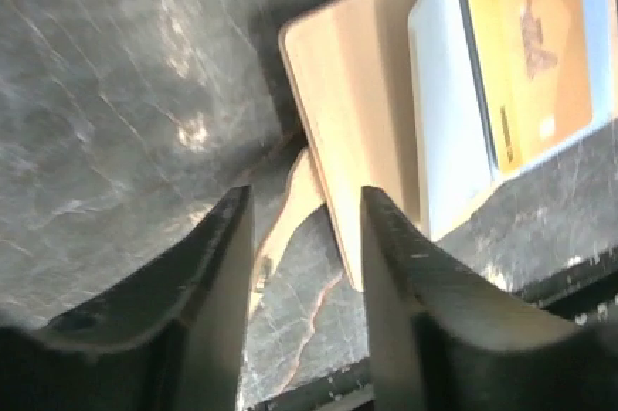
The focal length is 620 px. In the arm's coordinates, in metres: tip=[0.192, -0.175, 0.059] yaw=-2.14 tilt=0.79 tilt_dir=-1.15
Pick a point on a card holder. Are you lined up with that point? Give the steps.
Card holder: at (529, 47)
Where the gripper would land if lowered straight down: (224, 148)
Error right in the image ≈ 0.120 m
Error up in the image ≈ 0.027 m
Image right, in the arm's axes = (cos(yaw), sin(yaw)) = (cos(-2.14), sin(-2.14)) = (-0.539, -0.842)
Image up, in the arm's axes = (-sin(yaw), cos(yaw)) = (0.842, -0.539)
Move = error right × image right + error up × image up = 0.120 × (-0.539, -0.842) + 0.027 × (0.842, -0.539) = (-0.042, -0.116) m
Target = tip + move = (0.192, -0.175) + (-0.042, -0.116) = (0.150, -0.291) m
Distance to move = √((-0.042)² + (-0.116)²) = 0.123 m
Lined up (within 0.02 m)? 0.123 ≥ 0.02, so no
